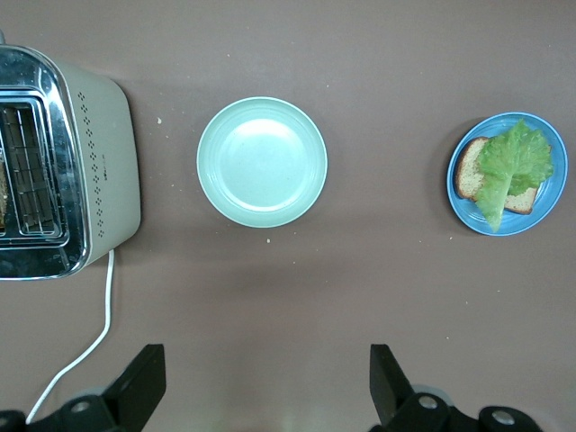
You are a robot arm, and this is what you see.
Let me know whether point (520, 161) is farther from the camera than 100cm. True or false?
False.
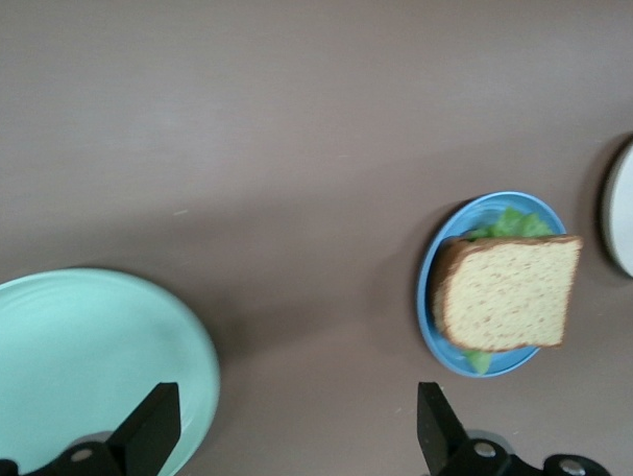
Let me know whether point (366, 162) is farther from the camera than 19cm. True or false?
True.
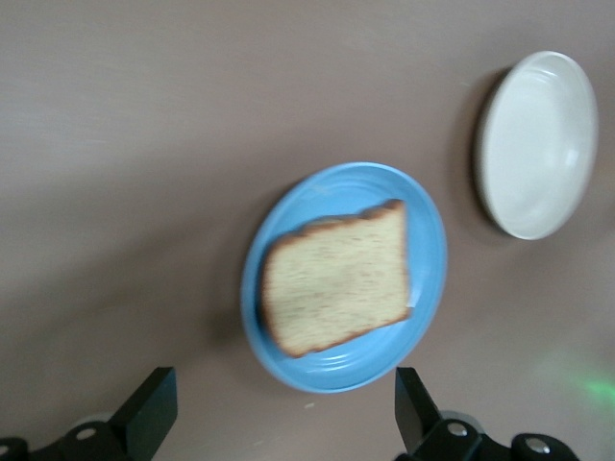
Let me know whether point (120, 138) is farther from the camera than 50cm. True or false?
False.
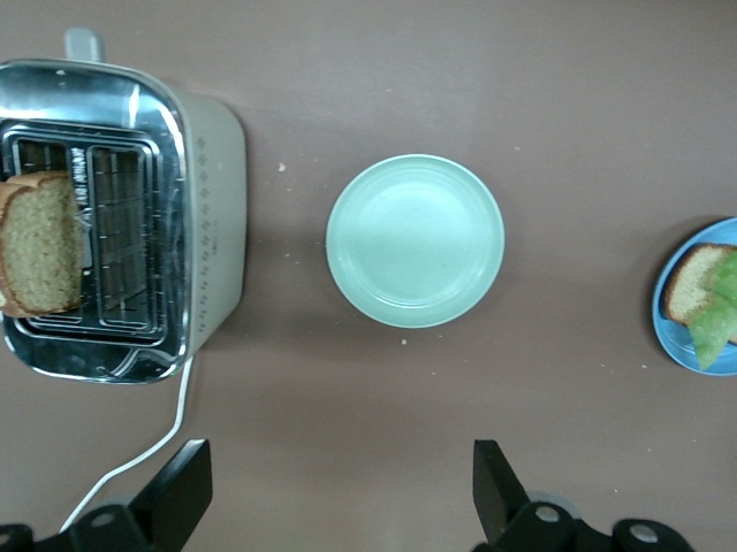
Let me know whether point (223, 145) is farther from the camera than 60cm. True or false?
False.
